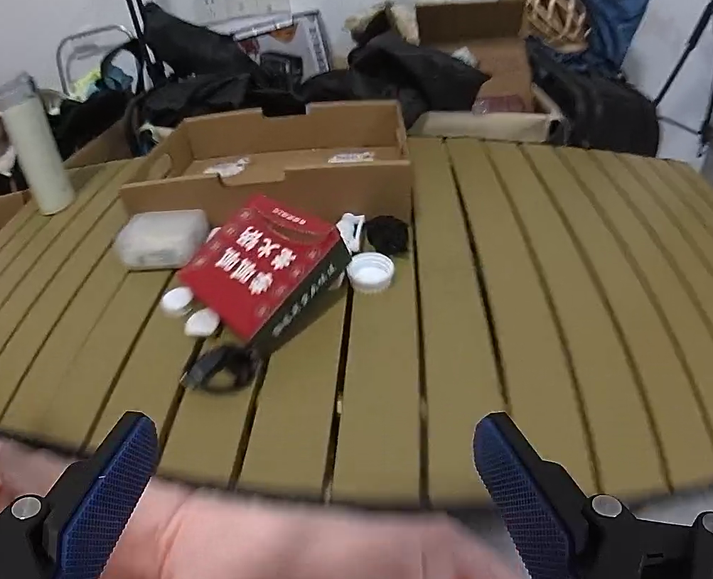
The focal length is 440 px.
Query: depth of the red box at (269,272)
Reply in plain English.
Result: Roughly 33.0 cm.
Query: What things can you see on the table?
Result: On the table are an open cardboard box, a red box with white writing, a tall pale bottle, a cloudy plastic container, a round white lid, a coiled black cable and some other small white and black items.
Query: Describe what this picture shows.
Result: Two gripper jaws face a slatted table holding a cardboard box, a red box and various small items, with black bags and other clutter piled up behind it.
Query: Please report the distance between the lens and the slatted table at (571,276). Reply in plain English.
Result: Depth: 37.8 cm.
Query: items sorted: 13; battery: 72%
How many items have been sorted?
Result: 13 items have been sorted.
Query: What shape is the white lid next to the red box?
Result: The white lid is round.
